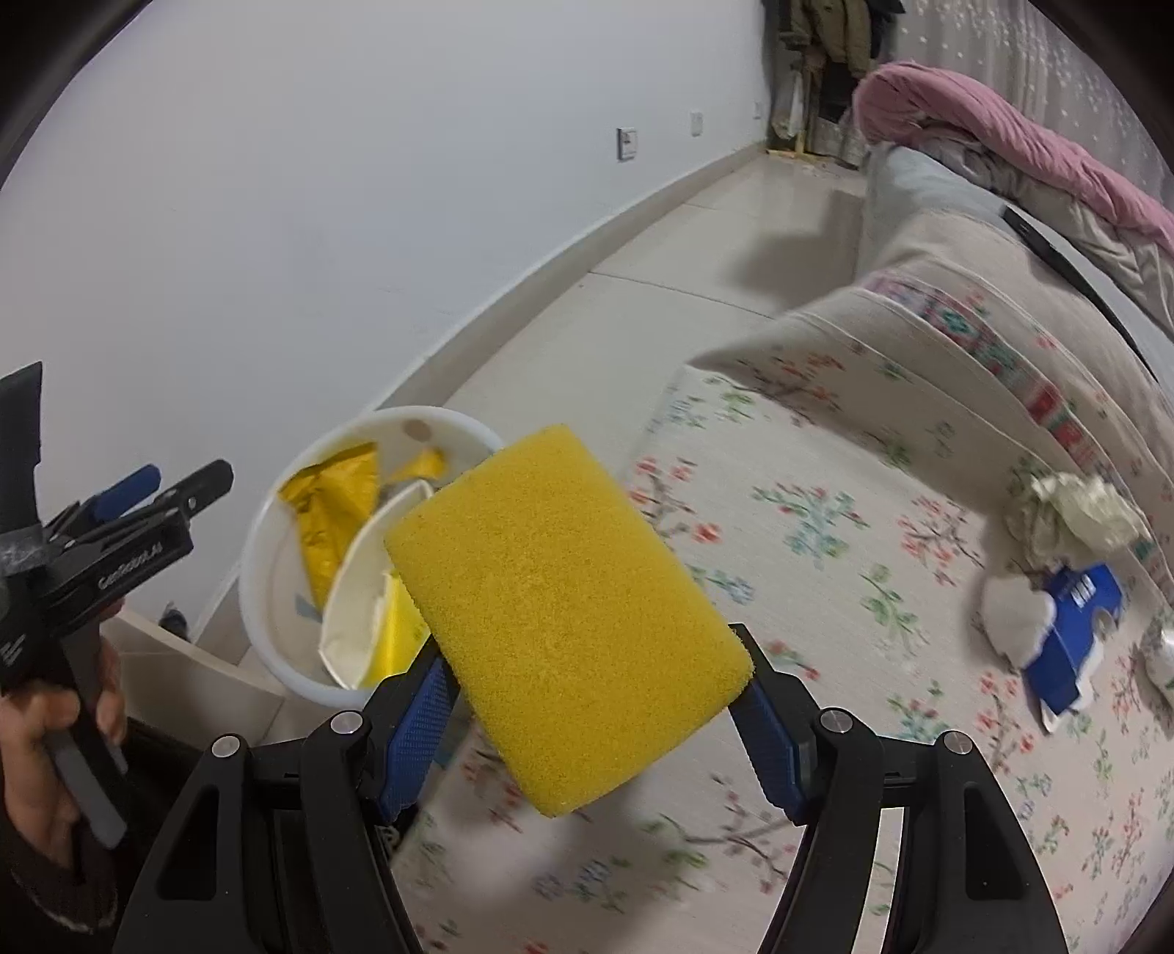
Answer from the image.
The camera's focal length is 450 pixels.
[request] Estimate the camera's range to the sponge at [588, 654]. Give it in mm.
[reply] 91 millimetres
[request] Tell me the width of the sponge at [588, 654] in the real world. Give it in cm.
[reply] 5.5 centimetres
